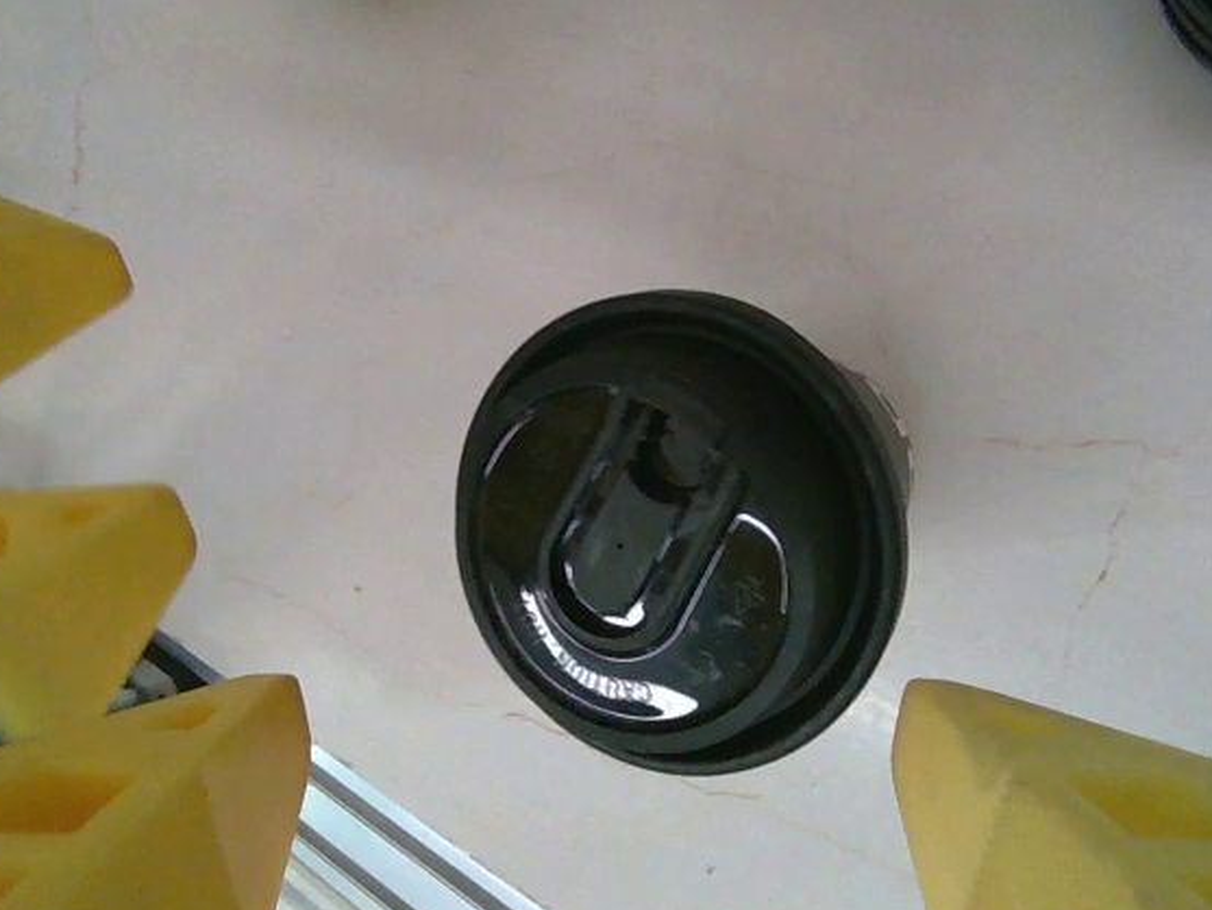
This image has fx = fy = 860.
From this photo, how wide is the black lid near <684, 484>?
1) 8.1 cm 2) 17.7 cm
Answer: 1
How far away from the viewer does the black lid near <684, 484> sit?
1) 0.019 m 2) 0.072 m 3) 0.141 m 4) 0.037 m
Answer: 3
